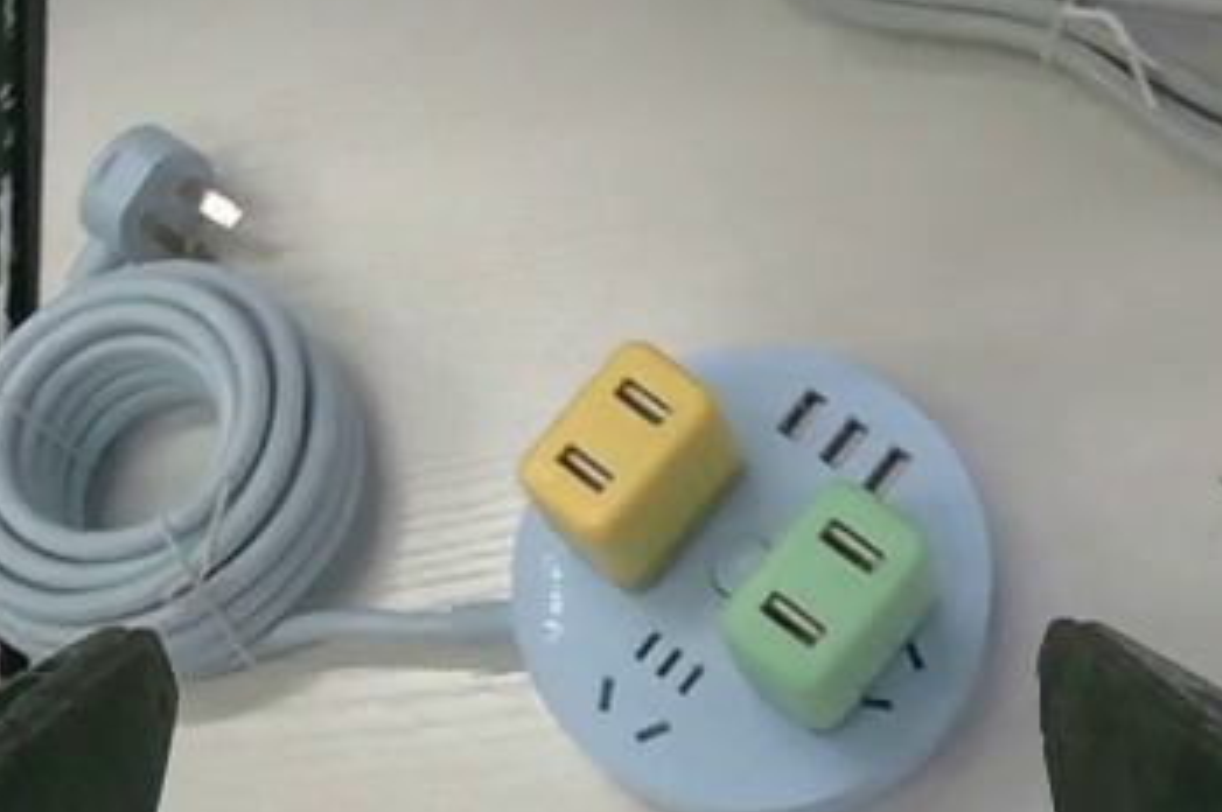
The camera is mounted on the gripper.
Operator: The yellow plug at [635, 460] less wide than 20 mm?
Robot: no
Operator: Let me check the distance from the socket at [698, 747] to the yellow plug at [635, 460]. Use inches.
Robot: 2.7 in
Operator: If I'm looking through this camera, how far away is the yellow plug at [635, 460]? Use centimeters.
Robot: 30.3 cm
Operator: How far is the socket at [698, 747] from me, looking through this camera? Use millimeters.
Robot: 328 mm
